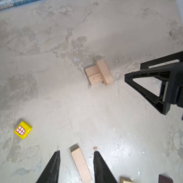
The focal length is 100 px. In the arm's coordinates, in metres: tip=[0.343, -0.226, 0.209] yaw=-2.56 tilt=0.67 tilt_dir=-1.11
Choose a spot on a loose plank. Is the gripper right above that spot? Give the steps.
Loose plank: pixel (81, 164)
Spot straight below the gripper: (69, 122)
Gap right in the image ~ 0.031 m
Gap up in the image ~ -0.092 m
Image right, in the arm's axes = (cos(yaw), sin(yaw)) = (cos(-2.56), sin(-2.56)) = (-0.836, -0.549)
Image up, in the arm's axes = (-sin(yaw), cos(yaw)) = (0.549, -0.836)
Move = gap right * image right + gap up * image up = 0.031 * (-0.836, -0.549) + (-0.092) * (0.549, -0.836) = (-0.076, 0.060) m
Target = tip + move = (0.343, -0.226) + (-0.076, 0.060) = (0.267, -0.166) m
Distance to move = sqrt((-0.076)**2 + 0.060**2) = 0.097 m
Lined up (within 0.02 m)? 0.097 >= 0.02, so no
